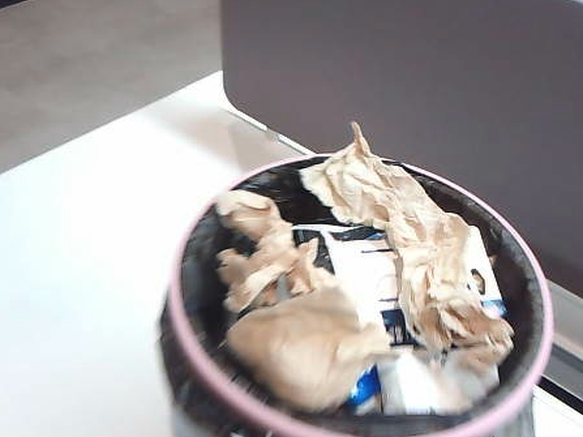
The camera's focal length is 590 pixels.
What's the z-distance of the spot at [393, 406] from the camera? Reply in plain English.
The spot at [393, 406] lies at roughly 34 cm from the camera.
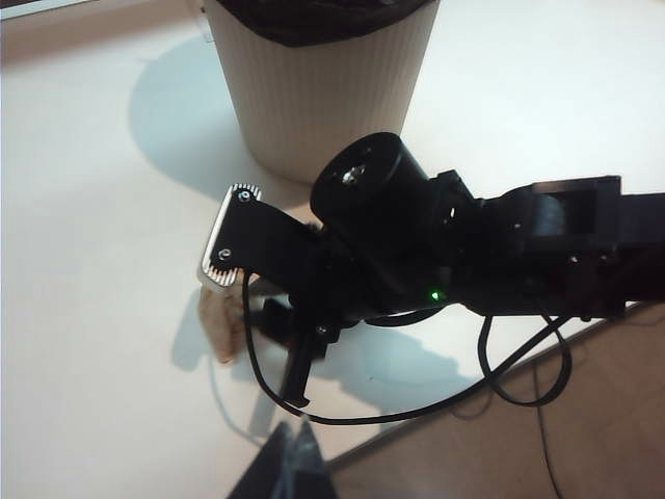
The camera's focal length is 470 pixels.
What's the z-distance of the spot at [514, 150] from the camera? Reply in plain English.
The spot at [514, 150] lies at roughly 56 cm from the camera.
